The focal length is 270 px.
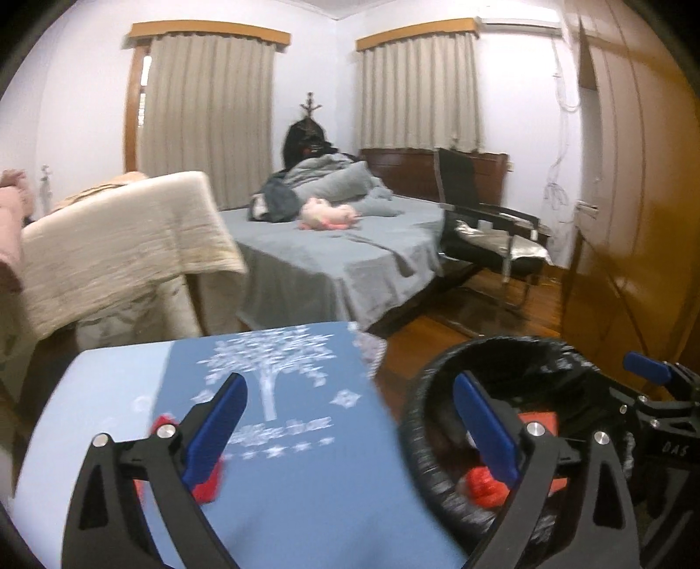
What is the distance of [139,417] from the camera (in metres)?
0.25

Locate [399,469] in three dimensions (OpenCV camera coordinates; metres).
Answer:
(0.050, 0.174, 0.228)

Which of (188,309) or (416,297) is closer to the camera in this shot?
(416,297)

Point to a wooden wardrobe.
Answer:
(635, 245)

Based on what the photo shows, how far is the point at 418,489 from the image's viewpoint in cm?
20.2

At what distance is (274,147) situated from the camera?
2591 millimetres

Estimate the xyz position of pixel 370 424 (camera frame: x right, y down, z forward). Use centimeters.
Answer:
(2.3, 14.4, 28.4)

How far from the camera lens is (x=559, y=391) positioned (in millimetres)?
312

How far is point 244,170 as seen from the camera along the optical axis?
7.883 ft

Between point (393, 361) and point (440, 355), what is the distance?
2.558 feet

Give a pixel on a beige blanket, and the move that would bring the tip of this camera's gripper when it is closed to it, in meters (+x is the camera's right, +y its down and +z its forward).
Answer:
(123, 237), offset (-0.545, -0.182, 0.329)

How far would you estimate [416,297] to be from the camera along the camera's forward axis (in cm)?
135.4

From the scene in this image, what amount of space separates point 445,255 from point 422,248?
6.35 inches

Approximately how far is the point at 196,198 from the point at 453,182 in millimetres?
1189

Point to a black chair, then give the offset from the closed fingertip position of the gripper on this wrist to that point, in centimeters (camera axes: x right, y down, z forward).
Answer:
(481, 219), offset (57.8, -38.0, 90.9)

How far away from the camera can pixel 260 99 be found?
7.090 feet

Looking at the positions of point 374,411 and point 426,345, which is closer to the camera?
point 374,411

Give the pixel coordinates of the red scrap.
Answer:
[206, 486]

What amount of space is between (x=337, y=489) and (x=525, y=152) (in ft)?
8.68

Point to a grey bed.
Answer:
(341, 258)

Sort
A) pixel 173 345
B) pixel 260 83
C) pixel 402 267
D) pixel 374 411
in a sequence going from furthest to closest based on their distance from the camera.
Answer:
pixel 260 83 → pixel 402 267 → pixel 173 345 → pixel 374 411

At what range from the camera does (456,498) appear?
17.3 centimetres
